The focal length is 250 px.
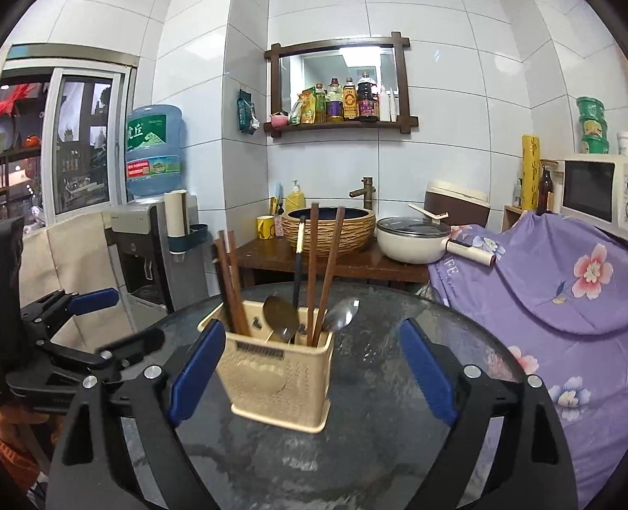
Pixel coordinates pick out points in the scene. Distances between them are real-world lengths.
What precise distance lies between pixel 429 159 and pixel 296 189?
68.7cm

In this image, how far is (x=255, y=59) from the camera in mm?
980

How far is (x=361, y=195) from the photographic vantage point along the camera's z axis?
3.925ft

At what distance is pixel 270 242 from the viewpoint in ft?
3.811

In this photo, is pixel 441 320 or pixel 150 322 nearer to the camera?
pixel 441 320

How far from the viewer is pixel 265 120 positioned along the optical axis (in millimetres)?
1192

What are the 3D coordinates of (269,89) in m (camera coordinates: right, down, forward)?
(-0.242, -0.909, 1.134)

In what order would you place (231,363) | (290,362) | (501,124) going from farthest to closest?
(501,124)
(231,363)
(290,362)

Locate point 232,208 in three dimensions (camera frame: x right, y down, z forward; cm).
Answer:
(-35.2, -20.2, 102.9)

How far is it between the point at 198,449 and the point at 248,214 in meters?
1.051

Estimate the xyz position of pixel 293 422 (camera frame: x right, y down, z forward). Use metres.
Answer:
(-0.025, 0.215, 0.267)

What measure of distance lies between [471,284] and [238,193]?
0.992m

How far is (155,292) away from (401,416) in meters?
0.999

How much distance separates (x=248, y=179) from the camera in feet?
3.679

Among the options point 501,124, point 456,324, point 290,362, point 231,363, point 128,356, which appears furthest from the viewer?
point 501,124

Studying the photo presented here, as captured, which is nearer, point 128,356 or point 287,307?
point 128,356

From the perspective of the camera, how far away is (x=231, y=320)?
11.46 inches

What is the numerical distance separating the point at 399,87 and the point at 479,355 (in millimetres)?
1154

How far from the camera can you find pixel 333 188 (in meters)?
1.228

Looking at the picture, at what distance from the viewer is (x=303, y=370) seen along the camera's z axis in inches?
8.79

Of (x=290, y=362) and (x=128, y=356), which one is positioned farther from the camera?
(x=290, y=362)

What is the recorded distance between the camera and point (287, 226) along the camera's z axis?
0.934m

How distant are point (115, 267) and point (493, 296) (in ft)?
4.915
